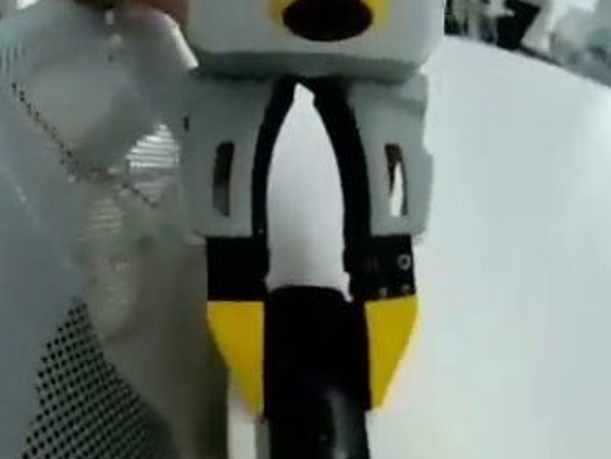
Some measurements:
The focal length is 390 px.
<question>i need the depth for the spot at column 364, row 235
(Unit: m)</question>
<answer>0.140 meters</answer>
<question>Report the depth value at the spot at column 472, row 358. (Unit: m)</question>
<answer>0.168 meters</answer>
<question>The spot at column 533, row 391 or the spot at column 241, row 43: which one is nearer the camera?</question>
<answer>The spot at column 241, row 43</answer>
<question>Tell me the distance from the viewpoint to the spot at column 534, row 353. (Unit: m)</question>
<answer>0.171 meters</answer>
<question>What's the z-distance of the spot at column 314, row 274 from the camera (m)?</question>
<answer>0.202 meters</answer>
